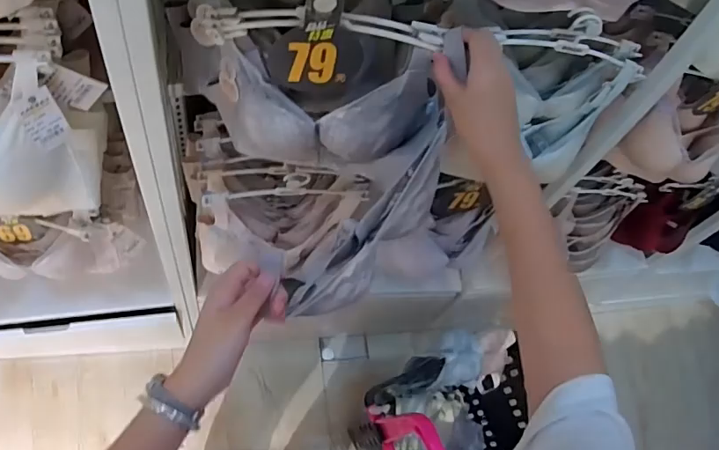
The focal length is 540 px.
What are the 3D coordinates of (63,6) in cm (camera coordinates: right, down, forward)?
(-35.8, -29.6, 58.0)

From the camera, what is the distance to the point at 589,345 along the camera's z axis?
41.9 cm

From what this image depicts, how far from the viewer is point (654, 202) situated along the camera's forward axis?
1.069 m

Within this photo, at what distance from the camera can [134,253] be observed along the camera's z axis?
0.936 meters

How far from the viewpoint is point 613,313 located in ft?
5.548

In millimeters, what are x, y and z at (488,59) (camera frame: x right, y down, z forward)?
(122, -151, 472)

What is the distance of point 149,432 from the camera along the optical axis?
410 millimetres

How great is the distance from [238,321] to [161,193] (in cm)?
33.0

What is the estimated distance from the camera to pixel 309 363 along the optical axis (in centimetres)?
152.8

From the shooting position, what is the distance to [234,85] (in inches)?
24.27

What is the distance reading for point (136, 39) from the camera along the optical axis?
452 millimetres

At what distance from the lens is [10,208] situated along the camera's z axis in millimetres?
589

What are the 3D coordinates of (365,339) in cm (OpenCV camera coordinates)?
(2.3, 34.3, 162.7)

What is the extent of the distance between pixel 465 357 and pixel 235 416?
692 millimetres
